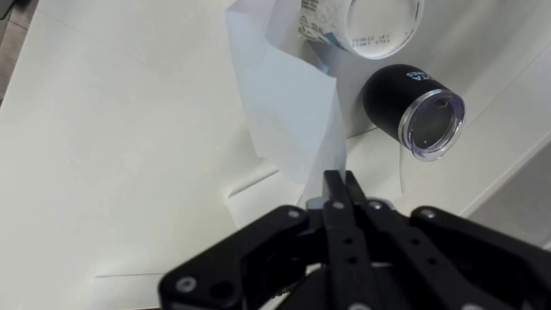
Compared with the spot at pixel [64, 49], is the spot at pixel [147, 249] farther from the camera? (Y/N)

Y

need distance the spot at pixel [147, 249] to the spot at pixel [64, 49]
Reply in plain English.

Measured in 3D, the distance from the spot at pixel [147, 249] to the spot at pixel [64, 49] is 31.9 cm.

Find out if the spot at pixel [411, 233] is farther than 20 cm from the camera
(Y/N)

N

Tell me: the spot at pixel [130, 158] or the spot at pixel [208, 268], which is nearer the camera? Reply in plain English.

Comparing the spot at pixel [130, 158] and the spot at pixel [208, 268], the smaller distance from the camera belongs to the spot at pixel [208, 268].

